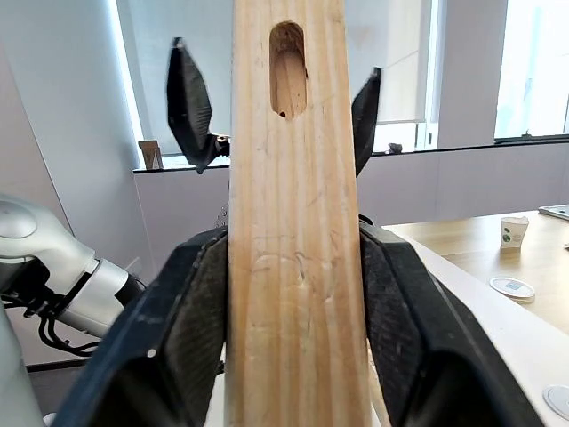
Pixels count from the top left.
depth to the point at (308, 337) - 0.07 m.
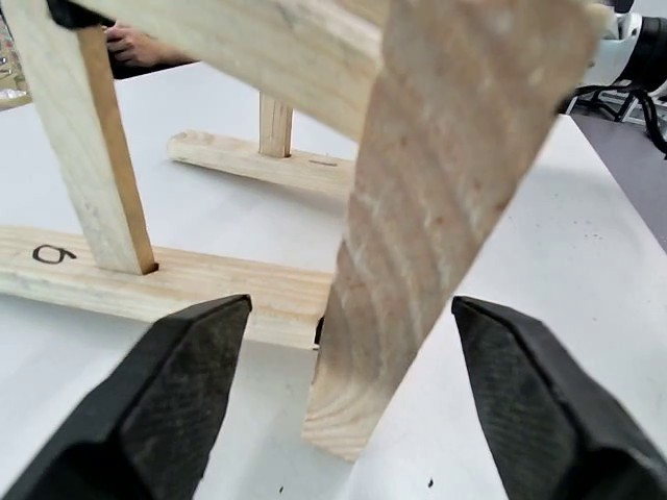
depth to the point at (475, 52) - 0.05 m.
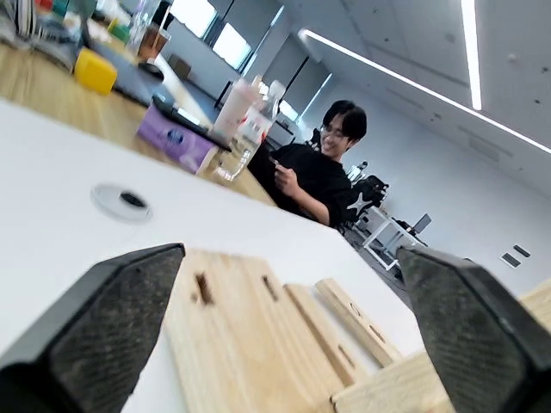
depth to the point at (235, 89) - 0.60 m.
